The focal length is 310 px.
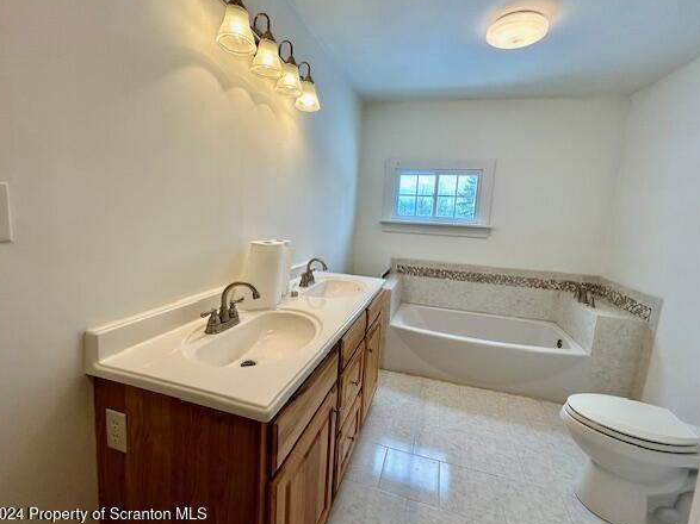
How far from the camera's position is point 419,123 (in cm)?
293

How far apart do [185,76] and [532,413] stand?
2658 millimetres

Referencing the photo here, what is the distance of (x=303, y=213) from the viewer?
2.01 metres

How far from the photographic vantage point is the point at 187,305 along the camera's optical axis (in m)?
1.12

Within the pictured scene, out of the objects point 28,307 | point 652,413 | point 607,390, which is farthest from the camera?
point 607,390

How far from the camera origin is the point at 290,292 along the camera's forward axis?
160 cm

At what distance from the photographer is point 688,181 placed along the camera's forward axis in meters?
1.84

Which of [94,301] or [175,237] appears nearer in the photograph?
[94,301]

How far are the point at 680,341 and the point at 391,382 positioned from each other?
176 centimetres

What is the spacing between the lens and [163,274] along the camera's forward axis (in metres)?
1.06

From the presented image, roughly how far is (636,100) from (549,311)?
1.82 metres

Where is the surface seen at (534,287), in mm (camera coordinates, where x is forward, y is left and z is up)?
(2821, -1683, -228)

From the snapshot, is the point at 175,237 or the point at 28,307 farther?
the point at 175,237

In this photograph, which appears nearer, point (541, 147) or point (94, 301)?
point (94, 301)

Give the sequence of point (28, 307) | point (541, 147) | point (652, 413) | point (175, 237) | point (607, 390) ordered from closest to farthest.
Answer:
point (28, 307) → point (175, 237) → point (652, 413) → point (607, 390) → point (541, 147)

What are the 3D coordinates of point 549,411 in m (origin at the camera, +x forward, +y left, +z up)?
(2.16, -1.37, -1.03)

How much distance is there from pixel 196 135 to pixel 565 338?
9.33 ft

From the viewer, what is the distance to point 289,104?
1675mm

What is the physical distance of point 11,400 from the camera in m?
0.71

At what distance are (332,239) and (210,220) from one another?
4.60 feet

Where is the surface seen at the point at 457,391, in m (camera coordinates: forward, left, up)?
(2.33, -0.80, -0.96)

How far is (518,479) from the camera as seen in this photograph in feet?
5.15

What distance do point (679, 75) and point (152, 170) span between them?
311 cm
